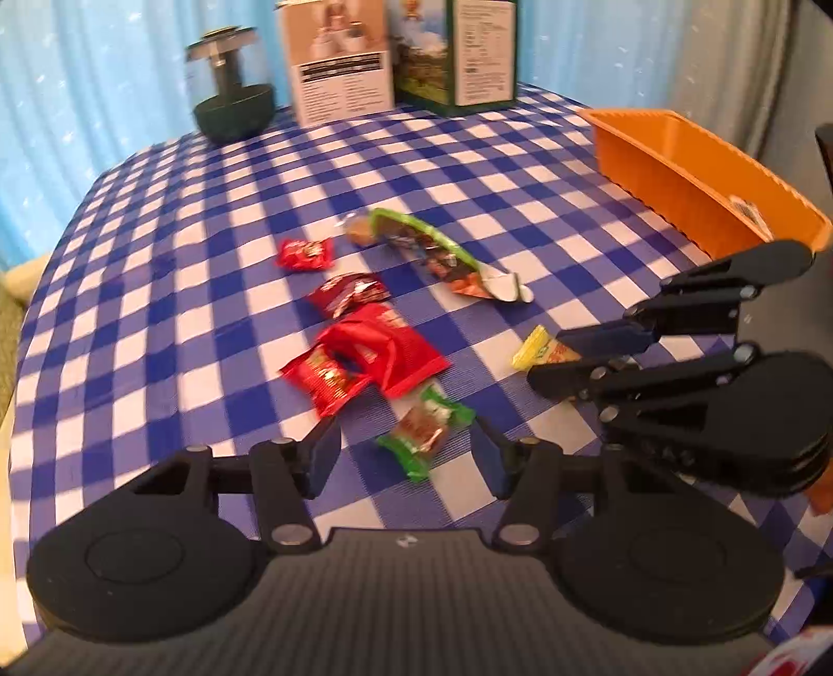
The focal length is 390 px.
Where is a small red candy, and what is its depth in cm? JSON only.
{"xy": [299, 254], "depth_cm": 25.6}
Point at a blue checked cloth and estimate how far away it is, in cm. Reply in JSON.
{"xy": [163, 325], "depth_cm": 23.5}
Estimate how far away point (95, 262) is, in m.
0.291
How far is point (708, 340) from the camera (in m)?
0.210
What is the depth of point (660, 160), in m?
0.254
